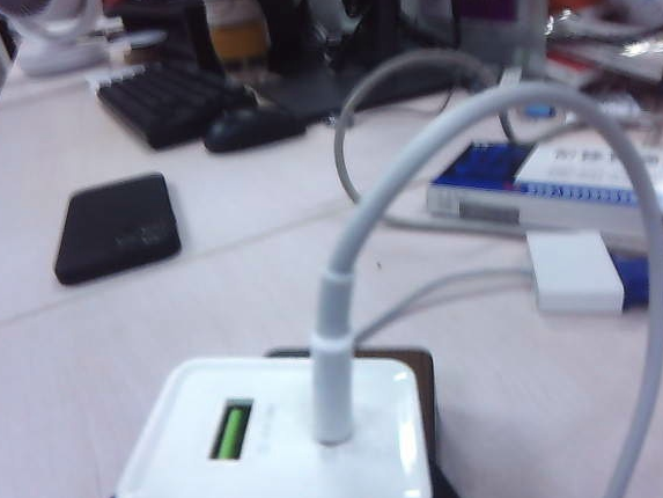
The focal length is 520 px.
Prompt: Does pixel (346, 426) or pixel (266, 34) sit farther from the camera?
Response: Pixel (266, 34)

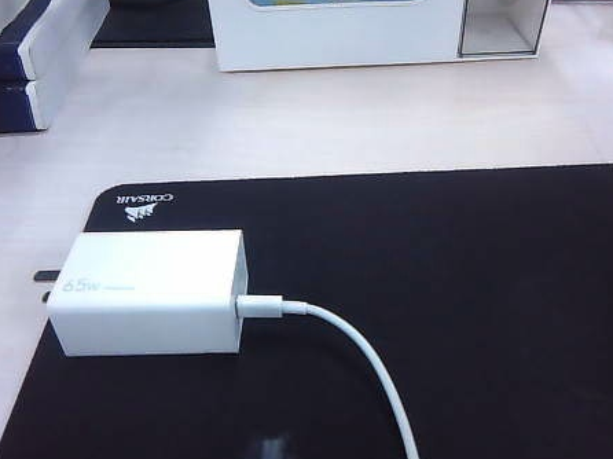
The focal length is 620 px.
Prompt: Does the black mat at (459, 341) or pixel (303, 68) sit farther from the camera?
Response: Pixel (303, 68)

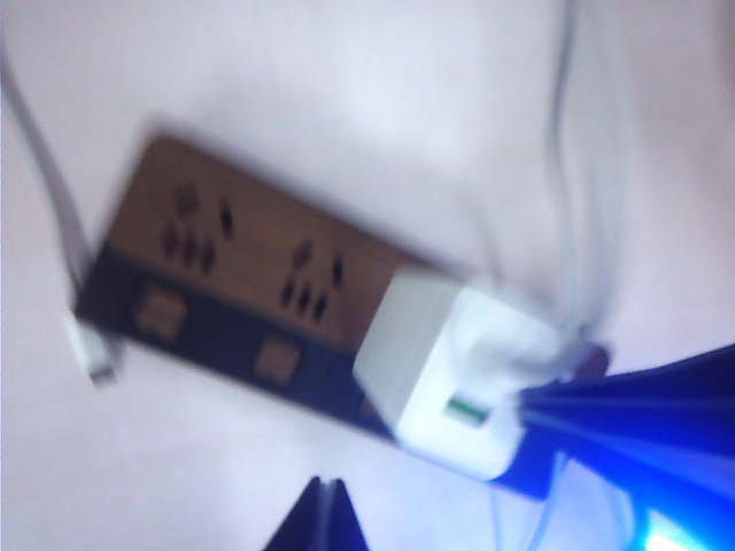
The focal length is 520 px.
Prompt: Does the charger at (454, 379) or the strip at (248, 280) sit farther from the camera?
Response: The strip

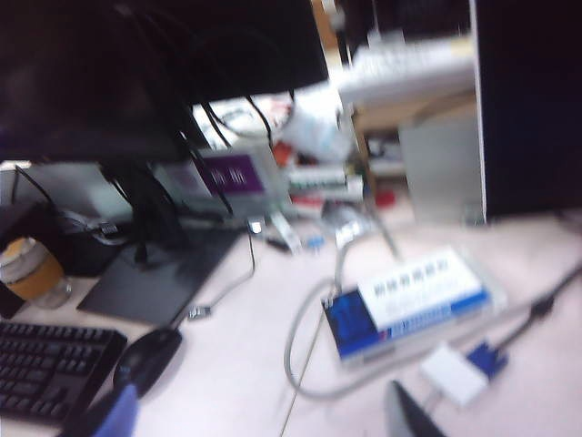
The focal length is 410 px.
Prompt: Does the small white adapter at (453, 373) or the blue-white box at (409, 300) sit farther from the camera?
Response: The blue-white box

